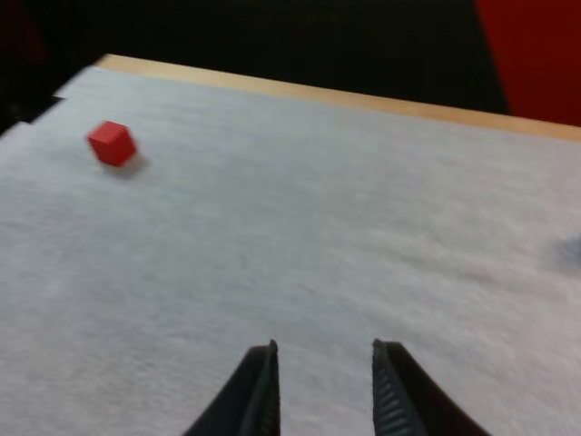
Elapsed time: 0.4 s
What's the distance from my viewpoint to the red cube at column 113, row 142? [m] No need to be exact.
0.71 meters
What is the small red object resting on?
The pale grey tabletop
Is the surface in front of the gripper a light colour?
Yes, the surface is a pale grey.
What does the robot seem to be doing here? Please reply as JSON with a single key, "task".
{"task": "possibly getting ready to pick up a small block from a table"}
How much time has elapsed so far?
The elapsed time is 0.4 s.
